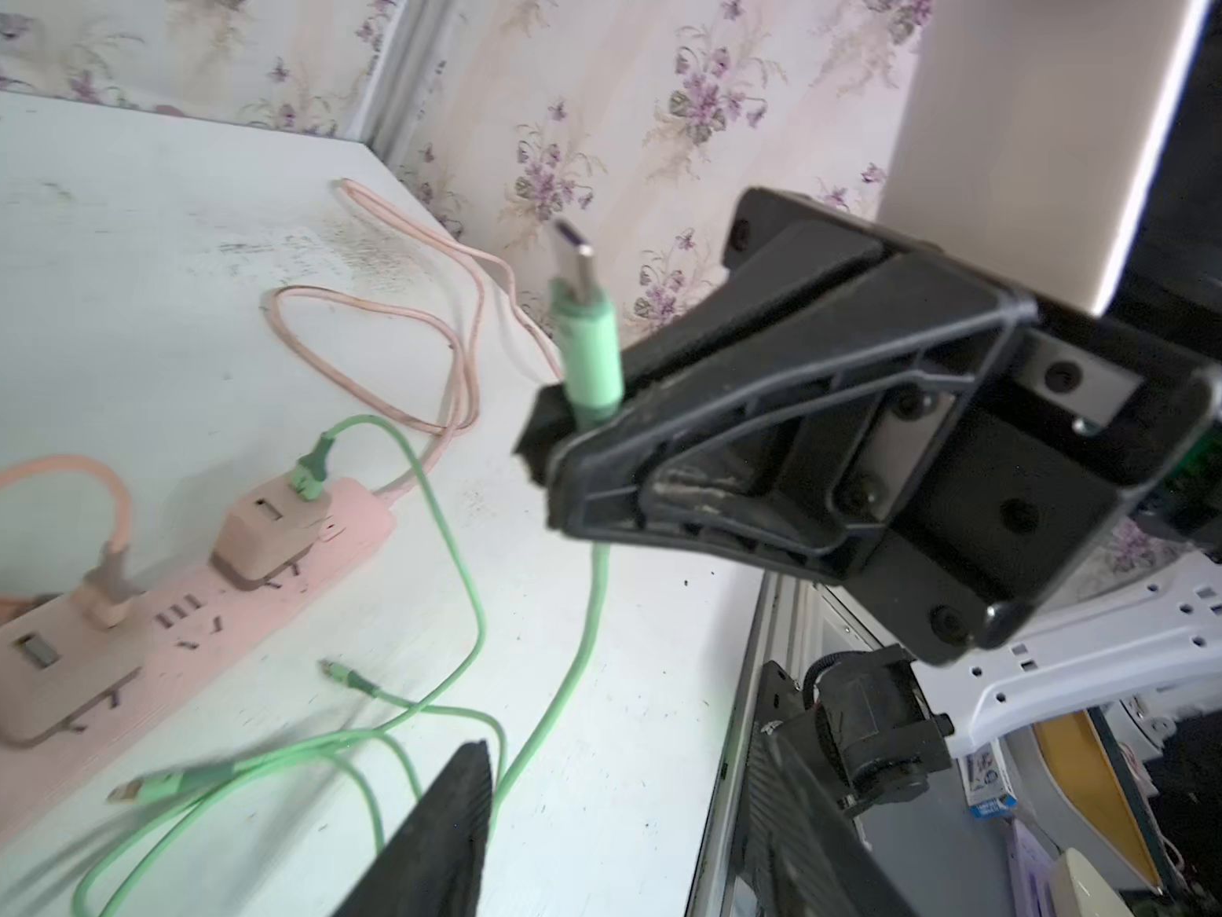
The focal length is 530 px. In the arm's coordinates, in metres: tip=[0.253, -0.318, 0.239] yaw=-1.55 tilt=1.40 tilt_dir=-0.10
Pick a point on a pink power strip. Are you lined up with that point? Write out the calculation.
Pink power strip: pixel (198, 614)
Going straight down, the gripper lands: below the image
Offset right in the image ≈ -0.100 m
Offset up in the image ≈ 0.106 m
Image right, in the arm's axes = (cos(yaw), sin(yaw)) = (cos(-1.55), sin(-1.55)) = (0.021, -1.000)
Image up, in the arm's axes = (-sin(yaw), cos(yaw)) = (1.000, 0.021)
Move = offset right × image right + offset up × image up = -0.100 × (0.021, -1.000) + 0.106 × (1.000, 0.021) = (0.104, 0.102) m
Target = tip + move = (0.253, -0.318) + (0.104, 0.102) = (0.357, -0.216) m
Length of the move = √(0.104² + 0.102²) = 0.146 m
Lined up (within 0.02 m)? 0.146 ≥ 0.02, so no
